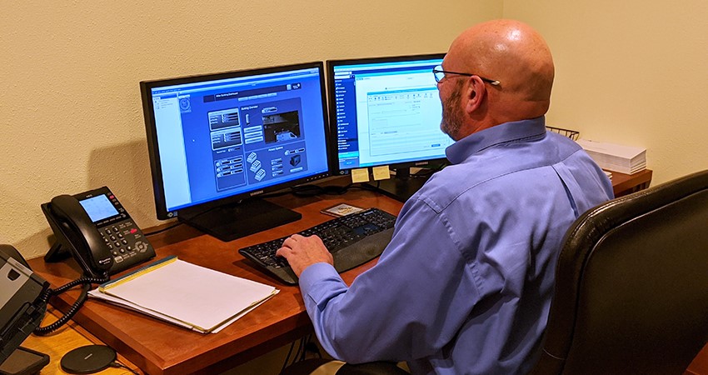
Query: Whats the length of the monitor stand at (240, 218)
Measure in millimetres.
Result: roughly 280 mm
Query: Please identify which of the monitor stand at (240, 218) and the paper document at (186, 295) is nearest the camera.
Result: the paper document
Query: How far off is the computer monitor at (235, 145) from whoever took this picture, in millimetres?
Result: roughly 2301 mm
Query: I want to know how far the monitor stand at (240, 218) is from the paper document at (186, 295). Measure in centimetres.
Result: roughly 41 cm
